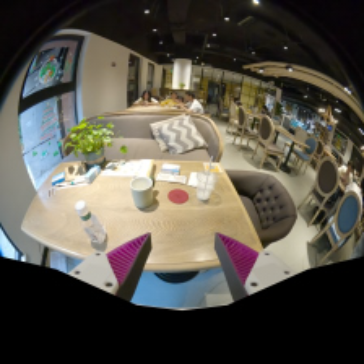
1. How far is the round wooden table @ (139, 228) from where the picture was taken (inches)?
The round wooden table @ (139, 228) sits about 18.4 in away.
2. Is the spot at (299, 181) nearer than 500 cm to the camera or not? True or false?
True
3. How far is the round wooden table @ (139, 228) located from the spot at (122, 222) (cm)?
Around 7.0 cm, point to point.
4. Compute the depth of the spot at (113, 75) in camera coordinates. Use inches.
The camera is 78.2 in from the spot at (113, 75).
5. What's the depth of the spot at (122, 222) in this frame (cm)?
It's about 47.8 cm away.
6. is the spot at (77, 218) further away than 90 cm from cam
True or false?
False
